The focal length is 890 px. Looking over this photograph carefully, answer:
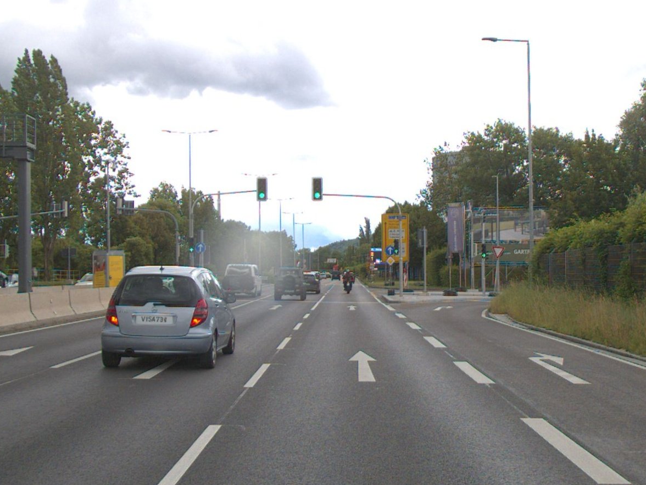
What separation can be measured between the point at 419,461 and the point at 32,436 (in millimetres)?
3707

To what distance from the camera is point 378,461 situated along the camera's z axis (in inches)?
287

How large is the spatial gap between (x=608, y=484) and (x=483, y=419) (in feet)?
9.54

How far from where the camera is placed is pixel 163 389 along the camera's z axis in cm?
1175

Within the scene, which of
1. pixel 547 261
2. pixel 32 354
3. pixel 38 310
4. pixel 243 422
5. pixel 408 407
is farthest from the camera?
pixel 547 261

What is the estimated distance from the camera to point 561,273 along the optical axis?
33.6 metres

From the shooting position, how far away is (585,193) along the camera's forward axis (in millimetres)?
73149

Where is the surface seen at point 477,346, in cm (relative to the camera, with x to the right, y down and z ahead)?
(333, 213, 1893)

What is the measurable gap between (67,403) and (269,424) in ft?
8.90

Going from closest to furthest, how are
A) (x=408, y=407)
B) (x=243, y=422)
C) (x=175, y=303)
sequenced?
(x=243, y=422) → (x=408, y=407) → (x=175, y=303)

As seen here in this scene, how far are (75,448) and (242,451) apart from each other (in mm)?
1446

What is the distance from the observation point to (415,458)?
290 inches

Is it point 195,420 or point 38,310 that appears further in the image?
point 38,310

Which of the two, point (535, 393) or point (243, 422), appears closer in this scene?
point (243, 422)

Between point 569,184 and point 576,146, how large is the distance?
322cm

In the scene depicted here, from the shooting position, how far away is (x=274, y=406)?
33.8ft

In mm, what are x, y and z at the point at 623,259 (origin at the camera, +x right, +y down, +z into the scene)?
(8898, 481, 25844)

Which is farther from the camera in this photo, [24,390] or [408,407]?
[24,390]

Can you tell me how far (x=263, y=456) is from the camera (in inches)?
292

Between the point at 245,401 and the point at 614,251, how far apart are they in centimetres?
1927

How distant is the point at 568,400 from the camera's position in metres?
10.9

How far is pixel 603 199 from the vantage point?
2841 inches

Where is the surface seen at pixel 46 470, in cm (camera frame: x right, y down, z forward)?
(-212, 167, 690)
